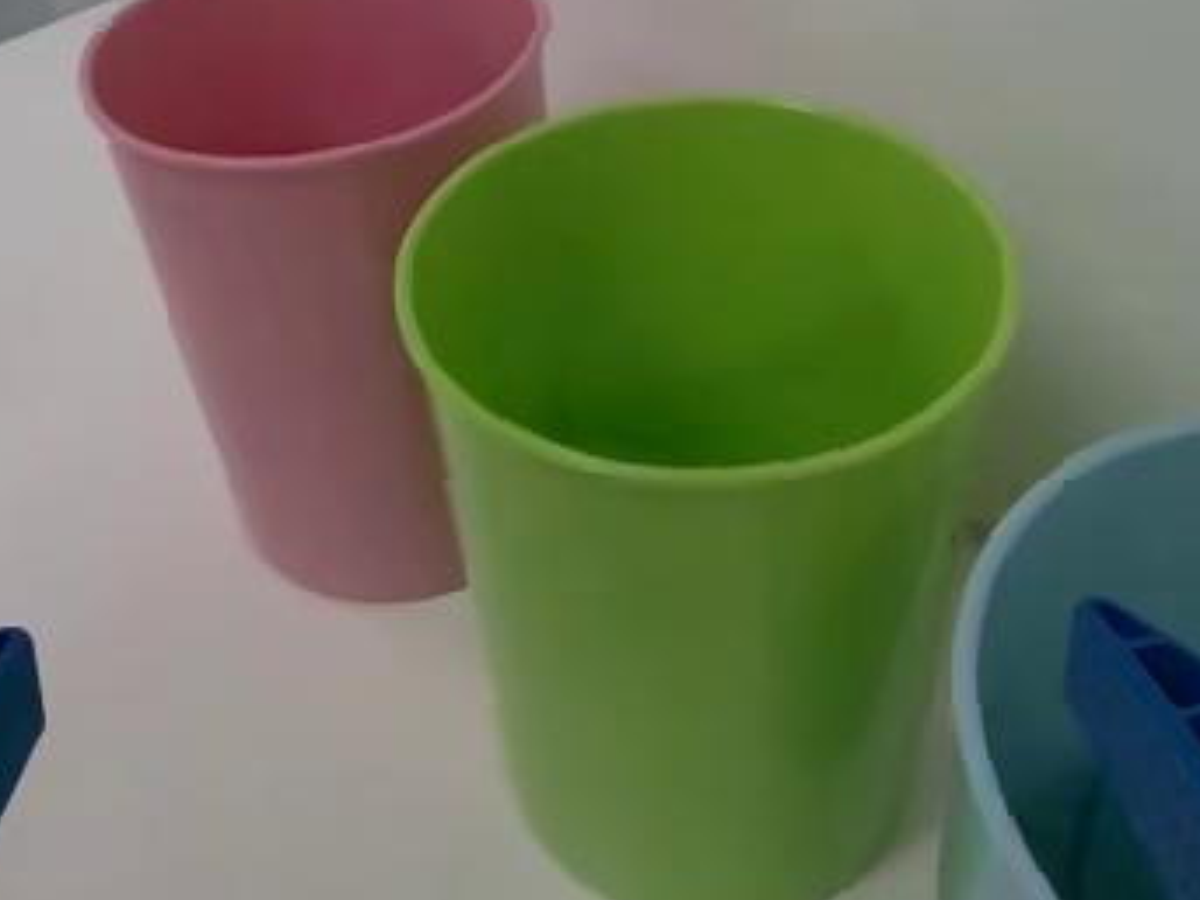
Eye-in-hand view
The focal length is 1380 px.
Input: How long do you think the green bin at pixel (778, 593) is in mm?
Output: 261
